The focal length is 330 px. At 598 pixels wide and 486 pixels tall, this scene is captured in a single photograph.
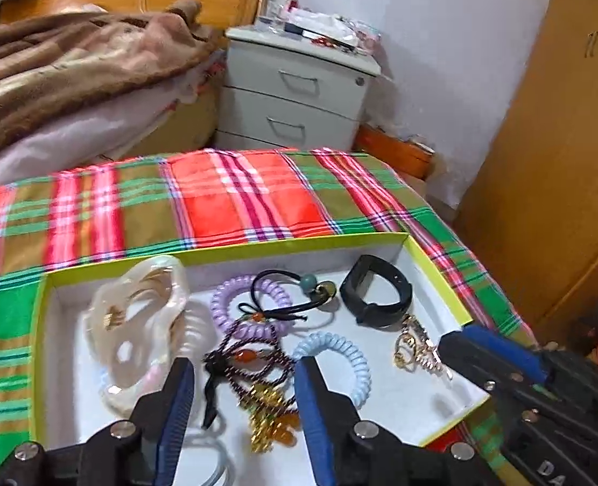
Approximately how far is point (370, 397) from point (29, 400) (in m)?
0.190

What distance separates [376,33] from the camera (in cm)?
94.6

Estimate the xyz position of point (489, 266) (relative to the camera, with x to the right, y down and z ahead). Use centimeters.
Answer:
(68.9, 6.3, 105.0)

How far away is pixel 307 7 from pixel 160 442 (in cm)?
136.2

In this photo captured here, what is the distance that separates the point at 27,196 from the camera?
0.731 feet

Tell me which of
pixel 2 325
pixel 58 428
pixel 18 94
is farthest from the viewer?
pixel 18 94

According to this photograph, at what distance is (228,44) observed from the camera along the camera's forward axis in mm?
751

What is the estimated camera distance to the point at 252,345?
191 millimetres

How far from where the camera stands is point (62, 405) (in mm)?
124

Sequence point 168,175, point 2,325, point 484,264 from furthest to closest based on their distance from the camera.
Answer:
point 484,264, point 168,175, point 2,325

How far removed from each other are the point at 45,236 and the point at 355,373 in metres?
0.251

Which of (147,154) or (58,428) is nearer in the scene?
(58,428)

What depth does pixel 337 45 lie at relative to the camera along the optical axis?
829 millimetres

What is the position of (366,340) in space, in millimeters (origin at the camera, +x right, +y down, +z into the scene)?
(48, 66, 220)

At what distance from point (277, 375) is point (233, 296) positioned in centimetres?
6.1

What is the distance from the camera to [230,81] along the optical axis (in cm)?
81.2

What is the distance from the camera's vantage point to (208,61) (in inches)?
31.20

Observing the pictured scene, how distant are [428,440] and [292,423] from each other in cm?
7.6

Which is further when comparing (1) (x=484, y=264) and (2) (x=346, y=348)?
(1) (x=484, y=264)

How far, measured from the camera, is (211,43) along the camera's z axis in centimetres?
73.5

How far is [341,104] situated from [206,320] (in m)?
0.773

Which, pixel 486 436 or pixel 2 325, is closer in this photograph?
pixel 2 325

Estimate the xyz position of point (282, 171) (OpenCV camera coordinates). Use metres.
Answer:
(-0.015, -0.074, 0.340)
